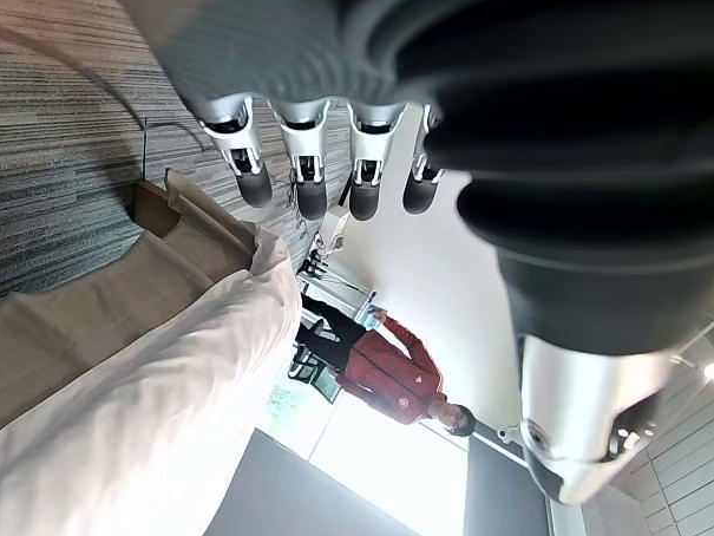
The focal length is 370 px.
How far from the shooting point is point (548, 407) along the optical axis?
0.107 meters

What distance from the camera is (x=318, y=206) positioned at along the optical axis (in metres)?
0.200

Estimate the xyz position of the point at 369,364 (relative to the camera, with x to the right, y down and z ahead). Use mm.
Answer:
(77, 571, 2132)

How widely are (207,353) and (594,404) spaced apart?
2.048 ft

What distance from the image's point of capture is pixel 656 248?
6.1 cm

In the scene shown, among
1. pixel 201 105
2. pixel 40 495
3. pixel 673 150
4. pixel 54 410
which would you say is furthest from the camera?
pixel 54 410

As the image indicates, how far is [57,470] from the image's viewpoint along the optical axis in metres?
0.415

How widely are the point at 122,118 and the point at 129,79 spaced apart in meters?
0.083

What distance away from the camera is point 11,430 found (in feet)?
1.407

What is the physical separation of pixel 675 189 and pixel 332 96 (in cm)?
6.5

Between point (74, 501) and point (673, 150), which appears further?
point (74, 501)

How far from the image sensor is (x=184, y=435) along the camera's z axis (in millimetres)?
557

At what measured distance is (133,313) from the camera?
0.646 meters

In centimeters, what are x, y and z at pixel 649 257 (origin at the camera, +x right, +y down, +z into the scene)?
(5.0, -0.2, 6.3)

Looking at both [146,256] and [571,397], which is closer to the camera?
[571,397]

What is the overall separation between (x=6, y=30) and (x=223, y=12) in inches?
32.77

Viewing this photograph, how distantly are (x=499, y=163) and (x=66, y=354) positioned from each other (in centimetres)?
66.5

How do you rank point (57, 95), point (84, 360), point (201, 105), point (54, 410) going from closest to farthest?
point (201, 105) → point (54, 410) → point (84, 360) → point (57, 95)

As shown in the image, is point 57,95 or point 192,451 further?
point 57,95

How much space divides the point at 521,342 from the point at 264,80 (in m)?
0.095

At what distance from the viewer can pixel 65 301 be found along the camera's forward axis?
60.1 cm

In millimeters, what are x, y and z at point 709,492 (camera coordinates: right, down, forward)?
(1871, 1191, 1806)

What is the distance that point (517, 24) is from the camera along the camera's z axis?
5.4 centimetres
